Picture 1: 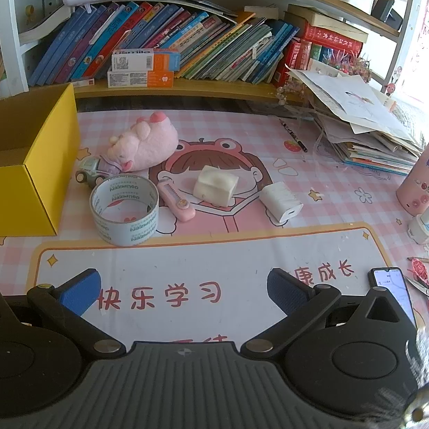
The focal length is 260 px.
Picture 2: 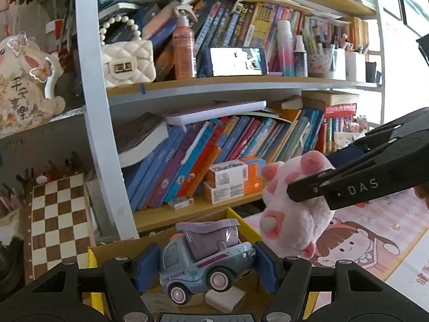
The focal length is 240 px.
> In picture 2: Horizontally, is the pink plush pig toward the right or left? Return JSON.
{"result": "right"}
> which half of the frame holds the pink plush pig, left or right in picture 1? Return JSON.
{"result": "left"}
